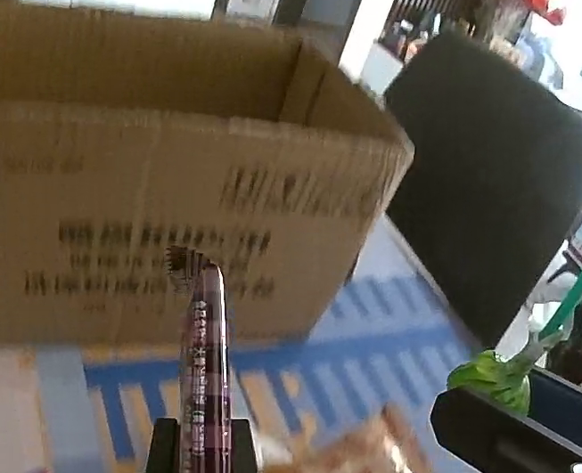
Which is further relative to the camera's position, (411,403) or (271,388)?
(411,403)

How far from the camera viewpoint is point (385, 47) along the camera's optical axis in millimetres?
2445

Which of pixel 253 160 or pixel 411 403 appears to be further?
pixel 411 403

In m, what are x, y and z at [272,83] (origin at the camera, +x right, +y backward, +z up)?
(-0.011, -0.371, 0.106)

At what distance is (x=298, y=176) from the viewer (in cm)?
24.8

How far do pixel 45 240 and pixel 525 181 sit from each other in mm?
666

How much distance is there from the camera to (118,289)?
262 mm

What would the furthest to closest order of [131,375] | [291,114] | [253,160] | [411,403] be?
1. [291,114]
2. [411,403]
3. [131,375]
4. [253,160]

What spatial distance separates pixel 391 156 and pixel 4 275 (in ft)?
0.628

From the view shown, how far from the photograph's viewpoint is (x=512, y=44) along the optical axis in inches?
102.93

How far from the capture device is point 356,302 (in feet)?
1.313

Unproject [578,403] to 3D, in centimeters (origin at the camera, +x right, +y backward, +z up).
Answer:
(8.8, -14.2, -4.6)

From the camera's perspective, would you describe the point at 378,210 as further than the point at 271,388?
No

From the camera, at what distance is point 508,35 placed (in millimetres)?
2572

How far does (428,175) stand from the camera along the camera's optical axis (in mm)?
822

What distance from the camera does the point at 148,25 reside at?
0.315 m

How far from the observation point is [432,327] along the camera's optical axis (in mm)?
410

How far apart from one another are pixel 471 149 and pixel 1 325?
0.694m

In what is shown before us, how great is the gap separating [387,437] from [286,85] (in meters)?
0.240

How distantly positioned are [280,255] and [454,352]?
0.190m

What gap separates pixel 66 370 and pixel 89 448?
0.163 ft

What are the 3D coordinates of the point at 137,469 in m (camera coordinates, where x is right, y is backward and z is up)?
(-0.073, -0.243, -0.114)

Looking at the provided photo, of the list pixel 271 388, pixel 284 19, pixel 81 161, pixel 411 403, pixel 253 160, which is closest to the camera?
pixel 81 161
